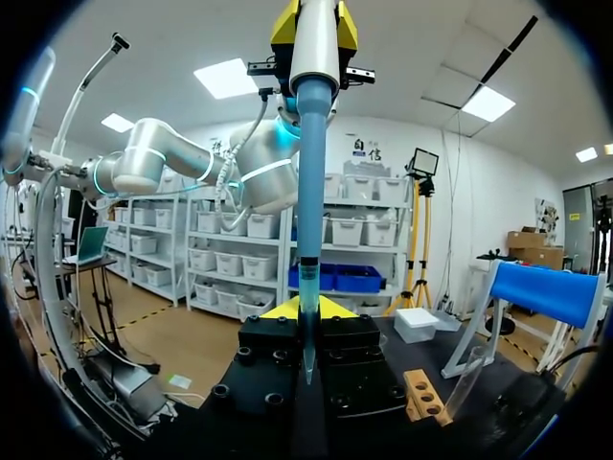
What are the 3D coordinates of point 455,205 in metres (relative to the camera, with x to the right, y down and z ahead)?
(1.935, -0.239, 2.192)

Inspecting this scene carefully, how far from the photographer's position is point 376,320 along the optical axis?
2.109 feet

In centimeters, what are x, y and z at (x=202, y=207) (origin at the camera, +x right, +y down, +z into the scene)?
(-142.5, -21.1, 239.7)

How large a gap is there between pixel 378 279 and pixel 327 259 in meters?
0.804

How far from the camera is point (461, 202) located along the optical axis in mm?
2185

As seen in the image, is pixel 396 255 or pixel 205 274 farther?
pixel 396 255

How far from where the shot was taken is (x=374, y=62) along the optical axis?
138.5 centimetres

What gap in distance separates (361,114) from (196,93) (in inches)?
85.85

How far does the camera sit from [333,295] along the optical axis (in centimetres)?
208.1

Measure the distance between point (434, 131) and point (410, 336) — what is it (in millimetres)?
2856

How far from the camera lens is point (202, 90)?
182.1cm

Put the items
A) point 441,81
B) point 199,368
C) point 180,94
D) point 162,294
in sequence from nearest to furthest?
1. point 199,368
2. point 441,81
3. point 180,94
4. point 162,294

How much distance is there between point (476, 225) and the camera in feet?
7.006

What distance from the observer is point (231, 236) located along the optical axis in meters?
1.951

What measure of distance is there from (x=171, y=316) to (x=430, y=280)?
3116 millimetres

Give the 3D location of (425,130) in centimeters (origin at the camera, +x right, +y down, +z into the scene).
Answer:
(161.9, -130.2, 229.3)

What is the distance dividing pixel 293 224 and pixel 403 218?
1200mm

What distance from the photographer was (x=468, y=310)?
2.005 m

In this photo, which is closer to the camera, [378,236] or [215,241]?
[378,236]

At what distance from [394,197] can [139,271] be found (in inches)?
136.20

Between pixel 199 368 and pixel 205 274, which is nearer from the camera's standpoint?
pixel 199 368

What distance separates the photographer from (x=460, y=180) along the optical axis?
220.5 centimetres

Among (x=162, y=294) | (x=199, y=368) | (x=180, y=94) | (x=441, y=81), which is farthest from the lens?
(x=162, y=294)
